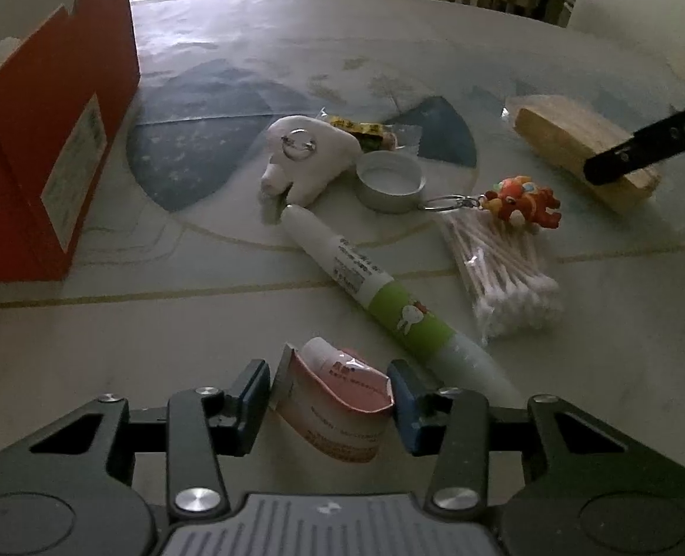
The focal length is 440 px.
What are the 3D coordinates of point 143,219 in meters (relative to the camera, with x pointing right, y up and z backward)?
(-0.104, 0.030, -0.209)

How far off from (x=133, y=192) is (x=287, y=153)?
91mm

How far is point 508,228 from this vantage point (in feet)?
0.715

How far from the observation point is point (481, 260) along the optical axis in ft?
0.669

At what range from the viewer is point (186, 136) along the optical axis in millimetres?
256

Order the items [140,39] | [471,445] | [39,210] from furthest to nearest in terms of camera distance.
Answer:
1. [140,39]
2. [39,210]
3. [471,445]

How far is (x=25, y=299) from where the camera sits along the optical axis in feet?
0.560

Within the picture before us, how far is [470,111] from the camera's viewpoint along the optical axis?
0.328 meters

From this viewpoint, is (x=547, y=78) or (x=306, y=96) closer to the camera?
(x=306, y=96)

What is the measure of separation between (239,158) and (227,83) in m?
0.096

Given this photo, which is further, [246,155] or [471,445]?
[246,155]

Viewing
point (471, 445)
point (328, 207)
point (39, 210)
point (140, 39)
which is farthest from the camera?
point (140, 39)

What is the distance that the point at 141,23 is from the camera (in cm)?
36.0

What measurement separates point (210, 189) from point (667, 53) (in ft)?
3.491

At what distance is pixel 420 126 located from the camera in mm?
301

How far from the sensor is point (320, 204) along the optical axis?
0.232 m

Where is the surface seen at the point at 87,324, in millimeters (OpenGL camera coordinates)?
(-113, -22, -169)

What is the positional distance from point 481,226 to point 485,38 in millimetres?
367

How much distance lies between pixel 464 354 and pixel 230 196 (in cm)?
14.6

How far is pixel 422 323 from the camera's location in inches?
6.87

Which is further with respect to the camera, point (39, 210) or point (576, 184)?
point (576, 184)

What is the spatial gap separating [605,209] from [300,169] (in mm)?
221

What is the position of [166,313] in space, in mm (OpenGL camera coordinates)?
(-77, -16, -181)
